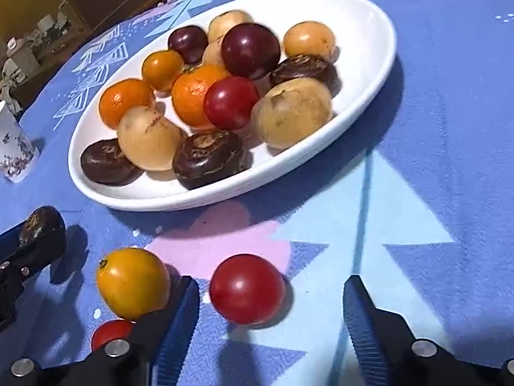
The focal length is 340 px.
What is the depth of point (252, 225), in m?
0.177
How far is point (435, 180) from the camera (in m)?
0.157
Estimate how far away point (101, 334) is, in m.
0.137
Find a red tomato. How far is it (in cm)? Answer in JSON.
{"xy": [247, 289], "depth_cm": 13.0}
